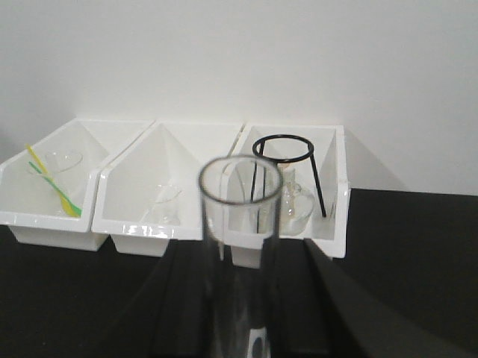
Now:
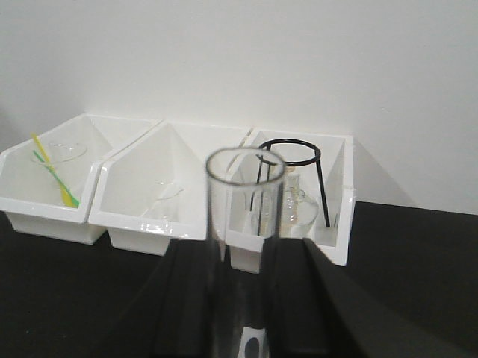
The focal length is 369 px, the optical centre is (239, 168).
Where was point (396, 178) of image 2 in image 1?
[388, 164]
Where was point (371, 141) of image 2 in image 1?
[362, 130]
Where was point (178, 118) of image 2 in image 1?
[171, 118]
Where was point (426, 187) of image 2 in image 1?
[417, 171]
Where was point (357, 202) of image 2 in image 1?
[351, 191]
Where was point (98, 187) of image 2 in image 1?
[99, 196]
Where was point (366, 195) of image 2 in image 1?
[359, 182]
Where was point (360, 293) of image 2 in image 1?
on the gripper
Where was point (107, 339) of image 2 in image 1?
on the gripper
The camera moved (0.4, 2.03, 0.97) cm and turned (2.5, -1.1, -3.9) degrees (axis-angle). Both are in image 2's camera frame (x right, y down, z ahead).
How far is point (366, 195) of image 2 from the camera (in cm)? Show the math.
In image 1: (359, 182)
Lens distortion: small
With the camera's turn undone = (359, 182) rotated by (-2.5, 1.1, 3.9) degrees = (365, 207)
Disparity in y = 207 - 195 = 12 px
Pixels from centre = 207 - 168 = 39 px
Depth = (focal length · move down - pixels from centre · move ahead) / disparity = (369 · 2.03 - 39 · 0.97) / 12 = (749.07 - 37.83) / 12 = 711.24 / 12 = 59.3 cm
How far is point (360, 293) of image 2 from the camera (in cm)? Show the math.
In image 1: it moves with the camera, so can't triangulate
Estimated depth ≈ 8.2 cm
